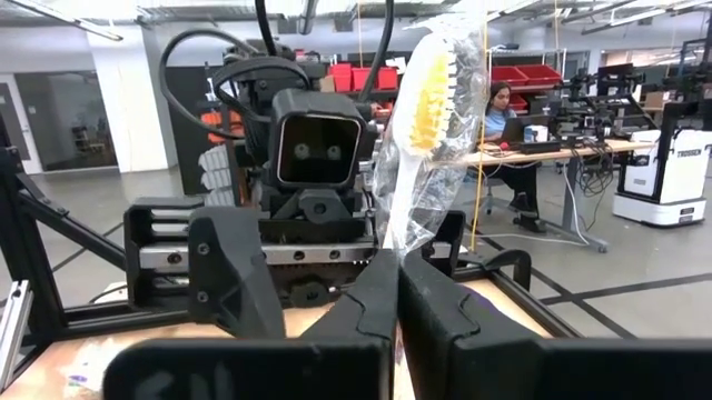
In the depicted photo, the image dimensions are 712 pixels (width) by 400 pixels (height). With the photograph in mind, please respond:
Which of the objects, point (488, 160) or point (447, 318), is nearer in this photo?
point (447, 318)

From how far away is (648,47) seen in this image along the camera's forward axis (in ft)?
15.420

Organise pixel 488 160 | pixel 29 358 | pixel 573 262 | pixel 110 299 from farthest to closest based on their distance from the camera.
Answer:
pixel 573 262 → pixel 488 160 → pixel 110 299 → pixel 29 358

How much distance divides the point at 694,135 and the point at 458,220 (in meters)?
3.614

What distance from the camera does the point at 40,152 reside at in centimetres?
480.9

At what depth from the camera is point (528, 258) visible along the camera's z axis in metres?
0.660

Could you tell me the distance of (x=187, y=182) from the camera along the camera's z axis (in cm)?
416.3

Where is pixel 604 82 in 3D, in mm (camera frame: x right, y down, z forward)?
(2468, -1187, 3549)

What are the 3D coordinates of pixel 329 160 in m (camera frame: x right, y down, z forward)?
(-0.016, -0.024, 0.209)

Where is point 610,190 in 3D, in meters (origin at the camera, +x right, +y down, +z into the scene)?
(2.396, -0.103, 3.373)

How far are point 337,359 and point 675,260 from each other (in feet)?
10.539

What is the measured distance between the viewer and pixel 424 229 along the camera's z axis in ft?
0.319

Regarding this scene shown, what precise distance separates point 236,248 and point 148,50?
568.8 cm

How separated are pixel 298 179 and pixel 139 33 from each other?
5.697 metres

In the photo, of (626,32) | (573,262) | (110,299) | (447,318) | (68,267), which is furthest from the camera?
(626,32)

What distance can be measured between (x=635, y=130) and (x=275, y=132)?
12.268ft

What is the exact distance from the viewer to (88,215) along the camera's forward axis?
363.2cm

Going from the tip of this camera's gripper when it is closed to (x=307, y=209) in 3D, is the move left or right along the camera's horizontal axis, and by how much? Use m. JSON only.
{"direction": "left", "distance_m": 0.039}

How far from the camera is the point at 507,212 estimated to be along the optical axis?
3.440 metres

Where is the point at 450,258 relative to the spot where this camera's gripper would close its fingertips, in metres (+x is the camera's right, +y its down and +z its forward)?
(0.047, 0.017, 0.115)

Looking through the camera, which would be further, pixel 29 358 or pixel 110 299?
pixel 110 299

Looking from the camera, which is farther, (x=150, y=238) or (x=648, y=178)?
(x=648, y=178)

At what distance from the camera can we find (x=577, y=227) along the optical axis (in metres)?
2.735

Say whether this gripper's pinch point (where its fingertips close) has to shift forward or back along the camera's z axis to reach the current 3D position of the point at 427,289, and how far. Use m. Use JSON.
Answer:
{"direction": "back", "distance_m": 0.033}

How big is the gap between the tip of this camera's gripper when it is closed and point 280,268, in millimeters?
111

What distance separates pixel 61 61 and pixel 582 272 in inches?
243.93

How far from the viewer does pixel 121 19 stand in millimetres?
4546
